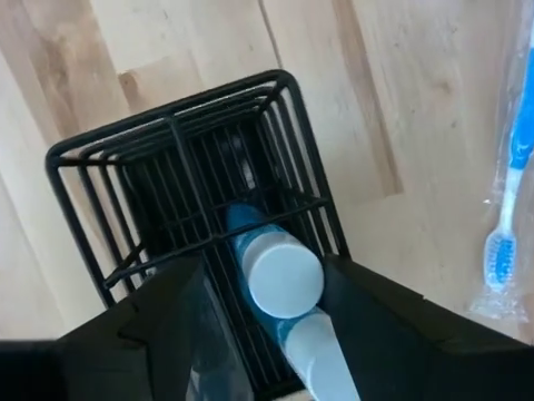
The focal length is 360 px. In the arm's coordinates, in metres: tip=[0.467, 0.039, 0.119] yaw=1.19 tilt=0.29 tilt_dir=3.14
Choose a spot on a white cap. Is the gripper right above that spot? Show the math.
White cap: at (280, 274)
Where the gripper would land: (264, 266)
Gap right in the picture ≈ 0.005 m
Gap up in the picture ≈ -0.001 m
Picture right, in the arm's axes = (cos(yaw), sin(yaw)) = (cos(1.19), sin(1.19)) = (0.372, 0.928)
Picture up, in the arm's axes = (-sin(yaw), cos(yaw)) = (-0.928, 0.372)
Move = gap right * picture right + gap up * picture up = 0.005 * (0.372, 0.928) + (-0.001) * (-0.928, 0.372) = (0.003, 0.004) m
New position = tip + move = (0.467, 0.039) + (0.003, 0.004) = (0.470, 0.043) m
Length of the move = sqrt(0.003^2 + 0.004^2) = 0.005 m
Lined up (within 0.02 m)? 0.005 < 0.02, so yes
